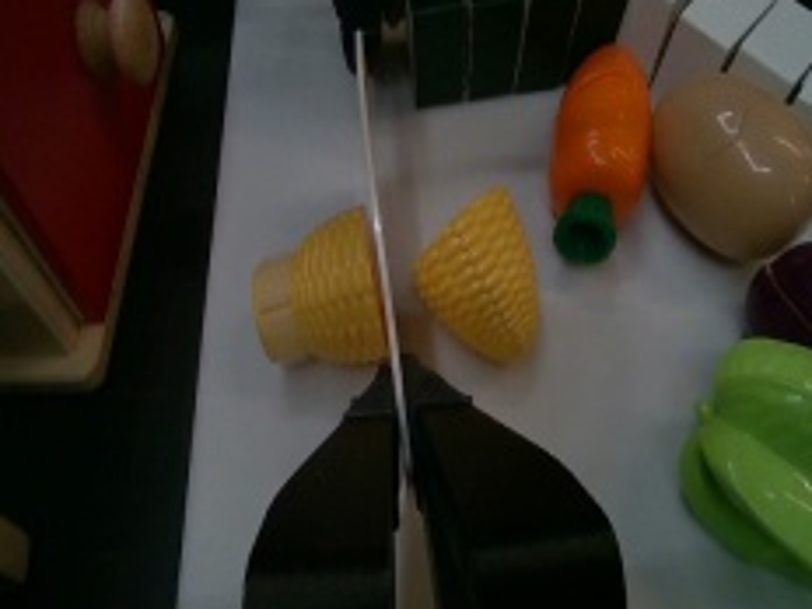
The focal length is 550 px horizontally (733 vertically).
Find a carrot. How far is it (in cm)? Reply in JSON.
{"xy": [603, 134], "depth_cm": 20.3}
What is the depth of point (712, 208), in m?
0.20
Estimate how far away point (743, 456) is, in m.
0.15
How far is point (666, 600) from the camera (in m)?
0.17
